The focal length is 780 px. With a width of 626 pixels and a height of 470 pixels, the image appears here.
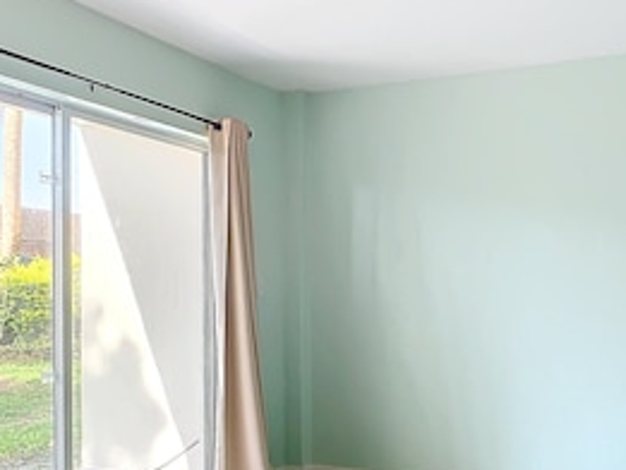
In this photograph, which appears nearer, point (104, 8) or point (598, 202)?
point (104, 8)

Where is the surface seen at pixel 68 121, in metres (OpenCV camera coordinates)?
(-1.10, -0.50, 3.49)

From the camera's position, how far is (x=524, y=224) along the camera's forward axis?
4.60m

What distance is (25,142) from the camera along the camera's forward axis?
3.29m

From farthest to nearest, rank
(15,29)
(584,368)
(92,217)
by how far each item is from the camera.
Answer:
(584,368) > (92,217) > (15,29)

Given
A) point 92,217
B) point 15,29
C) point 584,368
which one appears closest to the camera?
point 15,29

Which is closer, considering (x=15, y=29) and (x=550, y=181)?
(x=15, y=29)

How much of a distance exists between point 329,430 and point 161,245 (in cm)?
170

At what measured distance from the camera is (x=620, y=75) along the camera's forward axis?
4.46 m

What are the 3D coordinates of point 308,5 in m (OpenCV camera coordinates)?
(-0.03, -1.02, 3.64)

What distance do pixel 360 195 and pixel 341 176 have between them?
7.2 inches

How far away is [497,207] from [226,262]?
5.29 feet

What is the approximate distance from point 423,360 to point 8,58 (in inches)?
114

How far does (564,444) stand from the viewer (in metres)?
4.40

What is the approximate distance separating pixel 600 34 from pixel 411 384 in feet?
7.15

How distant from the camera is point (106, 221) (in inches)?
152

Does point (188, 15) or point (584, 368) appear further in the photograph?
point (584, 368)

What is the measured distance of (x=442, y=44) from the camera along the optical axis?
4.24m

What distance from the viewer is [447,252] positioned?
188 inches

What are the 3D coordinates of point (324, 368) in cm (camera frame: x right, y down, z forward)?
(7, 87, 505)

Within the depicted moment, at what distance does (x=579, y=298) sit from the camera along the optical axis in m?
4.45

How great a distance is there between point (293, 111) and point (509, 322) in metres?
1.94

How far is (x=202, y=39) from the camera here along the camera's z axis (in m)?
4.11
